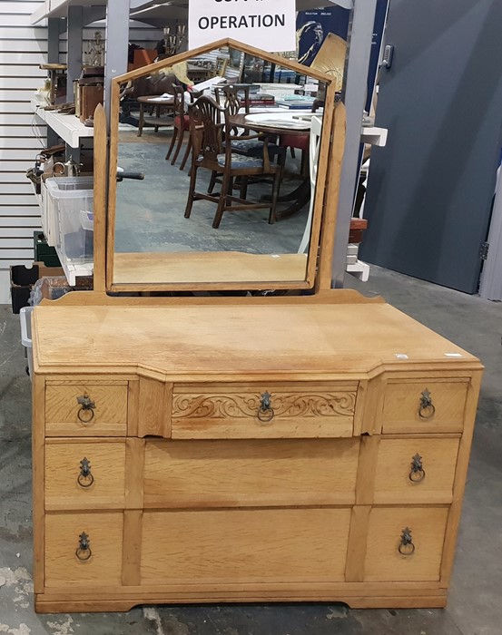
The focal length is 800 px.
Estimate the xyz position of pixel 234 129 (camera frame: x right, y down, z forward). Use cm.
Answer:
(-6, -65, 275)

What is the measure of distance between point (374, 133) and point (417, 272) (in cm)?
383

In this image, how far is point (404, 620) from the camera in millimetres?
2471

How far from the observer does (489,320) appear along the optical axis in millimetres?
5531

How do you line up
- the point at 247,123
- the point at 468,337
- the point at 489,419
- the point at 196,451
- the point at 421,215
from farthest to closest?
the point at 421,215 → the point at 468,337 → the point at 489,419 → the point at 247,123 → the point at 196,451

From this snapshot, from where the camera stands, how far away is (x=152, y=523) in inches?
92.2

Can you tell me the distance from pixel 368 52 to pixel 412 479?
137 centimetres

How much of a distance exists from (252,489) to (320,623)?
1.57 feet

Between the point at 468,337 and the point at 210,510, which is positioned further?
the point at 468,337

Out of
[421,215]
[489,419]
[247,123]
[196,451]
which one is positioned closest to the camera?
[196,451]

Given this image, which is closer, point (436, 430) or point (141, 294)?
point (436, 430)

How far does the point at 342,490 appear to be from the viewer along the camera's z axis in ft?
7.82

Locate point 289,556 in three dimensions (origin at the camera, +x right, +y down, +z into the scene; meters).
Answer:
(0.12, 0.72, 2.42)

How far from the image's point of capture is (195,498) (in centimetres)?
232

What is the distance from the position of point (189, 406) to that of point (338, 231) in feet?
3.04

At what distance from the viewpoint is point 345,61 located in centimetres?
263

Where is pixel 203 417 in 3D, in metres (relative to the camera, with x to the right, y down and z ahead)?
(-0.13, 0.28, 2.22)

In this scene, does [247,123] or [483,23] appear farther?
[483,23]

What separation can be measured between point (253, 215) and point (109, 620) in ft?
4.60

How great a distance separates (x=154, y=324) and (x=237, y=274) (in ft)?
1.39

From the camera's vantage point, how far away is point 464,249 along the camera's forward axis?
6.07 m

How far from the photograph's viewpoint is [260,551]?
7.90ft

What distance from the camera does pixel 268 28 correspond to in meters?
2.55
